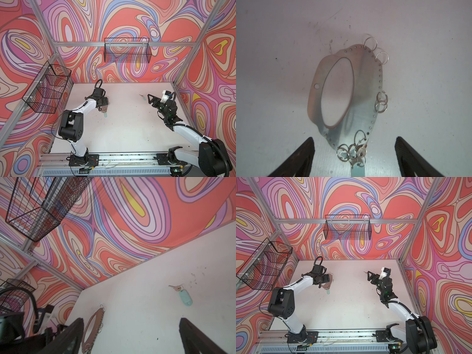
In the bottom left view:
Please estimate the fingertips' distance from the mint tag at pixel (185, 298). Report lengths in m. Answer in JSON. Answer: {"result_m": 0.257}
